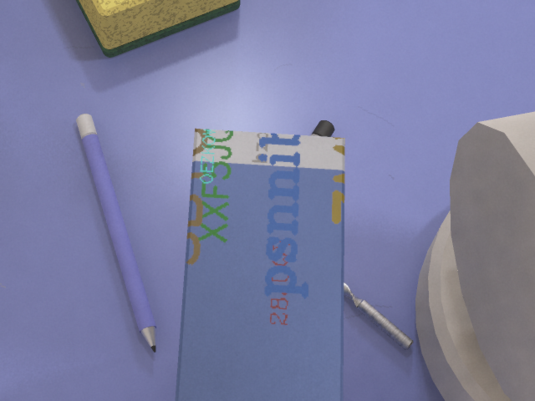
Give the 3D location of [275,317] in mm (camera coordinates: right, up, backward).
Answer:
(2, -28, -268)

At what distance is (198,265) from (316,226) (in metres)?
0.031

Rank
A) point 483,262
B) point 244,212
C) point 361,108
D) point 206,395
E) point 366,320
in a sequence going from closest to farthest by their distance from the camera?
1. point 206,395
2. point 244,212
3. point 483,262
4. point 366,320
5. point 361,108

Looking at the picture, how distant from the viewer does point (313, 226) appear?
27.8 cm

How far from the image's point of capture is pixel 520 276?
0.365 meters

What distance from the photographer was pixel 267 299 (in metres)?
0.269

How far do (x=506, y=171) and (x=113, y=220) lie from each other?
0.589 ft

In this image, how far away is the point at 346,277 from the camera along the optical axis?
47.2cm

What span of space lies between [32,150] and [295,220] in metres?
0.237

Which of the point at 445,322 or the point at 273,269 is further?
the point at 445,322

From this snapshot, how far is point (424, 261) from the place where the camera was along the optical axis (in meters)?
0.472

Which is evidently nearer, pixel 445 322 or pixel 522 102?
pixel 445 322

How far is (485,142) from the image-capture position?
1.227 ft

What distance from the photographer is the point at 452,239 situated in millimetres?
427

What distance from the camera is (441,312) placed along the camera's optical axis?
1.416ft

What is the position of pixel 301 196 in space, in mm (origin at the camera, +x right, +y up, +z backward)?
(9, 1, -282)
